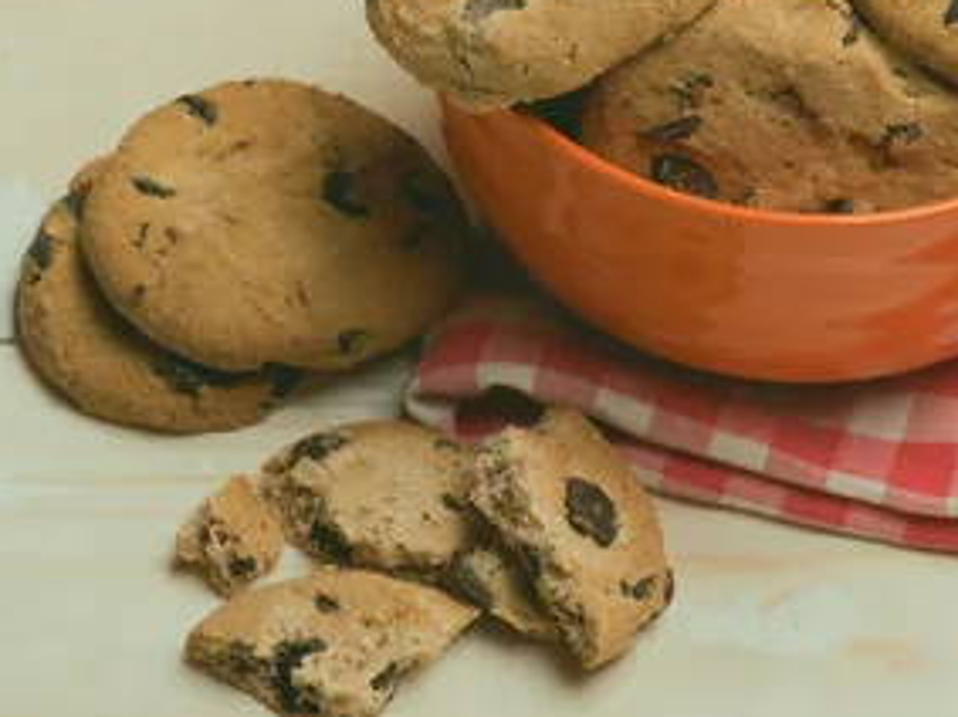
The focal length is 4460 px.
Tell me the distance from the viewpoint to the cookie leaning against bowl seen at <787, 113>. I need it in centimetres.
about 72.0 centimetres
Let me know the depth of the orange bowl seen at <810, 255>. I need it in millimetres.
about 730 millimetres
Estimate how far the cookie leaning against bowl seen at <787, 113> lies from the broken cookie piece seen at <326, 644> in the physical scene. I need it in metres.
about 0.120 metres
